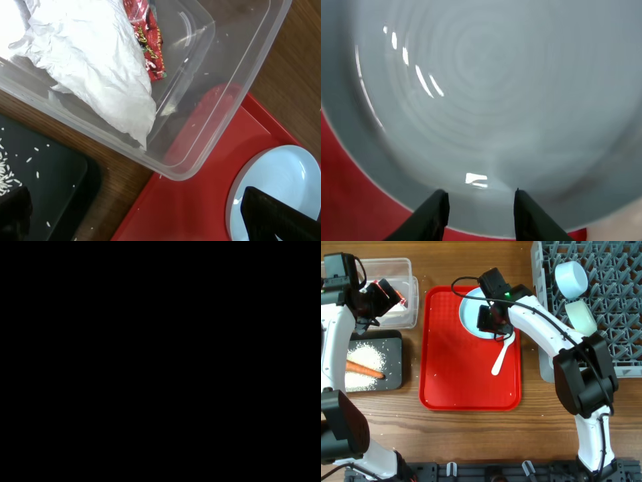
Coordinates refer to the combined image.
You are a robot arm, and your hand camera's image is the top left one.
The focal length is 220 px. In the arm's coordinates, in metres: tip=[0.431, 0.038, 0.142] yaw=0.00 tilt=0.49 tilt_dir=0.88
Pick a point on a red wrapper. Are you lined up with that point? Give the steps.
Red wrapper: at (148, 37)
Spot straight below the gripper: (92, 139)
Offset right in the picture ~ 0.057 m
Offset up in the picture ~ 0.110 m
Picture right, in the arm's axes = (cos(yaw), sin(yaw)) = (cos(0.00), sin(0.00)) = (1.000, 0.000)
Picture up, in the arm's axes = (-sin(yaw), cos(yaw)) = (0.000, 1.000)
Move = offset right * picture right + offset up * picture up = 0.057 * (1.000, 0.000) + 0.110 * (0.000, 1.000) = (0.057, 0.110) m
Target = tip + move = (0.431, 0.038) + (0.057, 0.110) = (0.488, 0.148) m
Distance to move = sqrt(0.057**2 + 0.110**2) = 0.124 m
Lined up (within 0.02 m)? 0.124 >= 0.02, so no
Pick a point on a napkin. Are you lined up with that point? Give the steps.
Napkin: at (97, 67)
Spot straight below the gripper: (92, 139)
Offset right in the picture ~ -0.001 m
Offset up in the picture ~ 0.072 m
Picture right, in the arm's axes = (cos(yaw), sin(yaw)) = (cos(0.00), sin(0.00)) = (1.000, 0.000)
Picture up, in the arm's axes = (-sin(yaw), cos(yaw)) = (0.000, 1.000)
Move = offset right * picture right + offset up * picture up = -0.001 * (1.000, 0.000) + 0.072 * (0.000, 1.000) = (-0.001, 0.072) m
Target = tip + move = (0.431, 0.038) + (-0.001, 0.072) = (0.430, 0.110) m
Distance to move = sqrt((-0.001)**2 + 0.072**2) = 0.072 m
Lined up (within 0.02 m)? 0.072 >= 0.02, so no
